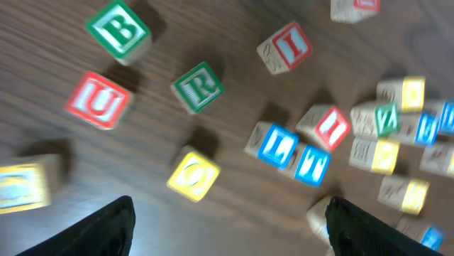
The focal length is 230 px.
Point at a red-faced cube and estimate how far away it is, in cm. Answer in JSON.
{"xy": [98, 103], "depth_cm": 15.2}
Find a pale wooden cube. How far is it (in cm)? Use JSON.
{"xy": [402, 192], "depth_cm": 24.7}
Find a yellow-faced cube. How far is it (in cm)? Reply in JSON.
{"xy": [193, 178], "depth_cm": 17.4}
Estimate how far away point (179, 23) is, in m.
0.191
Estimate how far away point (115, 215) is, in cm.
8.4
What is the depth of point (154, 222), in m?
0.202
